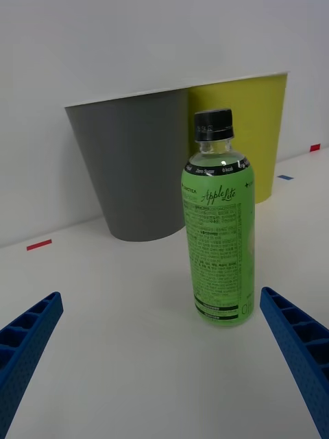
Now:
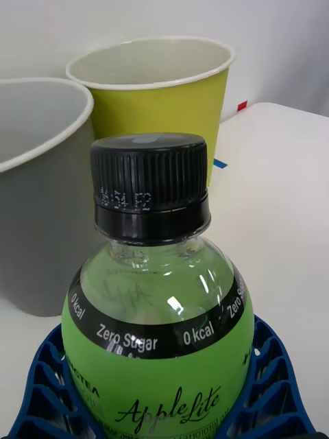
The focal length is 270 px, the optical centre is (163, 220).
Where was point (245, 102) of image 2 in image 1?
[318, 145]
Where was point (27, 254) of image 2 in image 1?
[136, 166]
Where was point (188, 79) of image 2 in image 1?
[253, 76]
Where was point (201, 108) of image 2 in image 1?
[263, 99]
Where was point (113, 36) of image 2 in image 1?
[209, 77]
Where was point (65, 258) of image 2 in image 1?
[156, 182]
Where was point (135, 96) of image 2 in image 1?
[217, 87]
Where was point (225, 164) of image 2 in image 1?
[291, 178]
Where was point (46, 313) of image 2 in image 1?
[132, 235]
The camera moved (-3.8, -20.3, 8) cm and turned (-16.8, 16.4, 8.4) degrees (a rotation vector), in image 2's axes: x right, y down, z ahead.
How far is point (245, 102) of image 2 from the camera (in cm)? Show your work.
Match in image 1: (318, 145)
Lens distortion: small
Corrected for the turn = (318, 145) rotated by (16.8, -16.4, -8.4) degrees = (223, 46)
Disparity in y = 46 - 102 = -56 px
Pixels from centre = 46 - 220 = -174 px
Depth = (focal length * move down - pixels from centre * move ahead) / disparity = (270 * (-20.3) - (-174) * 8) / (-56) = (-5481 - (-1392)) / (-56) = -4089 / (-56) = 73.0 cm
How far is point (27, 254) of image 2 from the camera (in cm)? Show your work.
Match in image 1: (136, 166)
Lens distortion: small
Corrected for the turn = (136, 166) rotated by (16.8, -16.4, -8.4) degrees = (29, 79)
Disparity in y = 79 - 254 = -175 px
Pixels from centre = 79 - 220 = -141 px
Depth = (focal length * move down - pixels from centre * move ahead) / disparity = (270 * (-20.3) - (-141) * 8) / (-175) = (-5481 - (-1128)) / (-175) = -4353 / (-175) = 24.9 cm
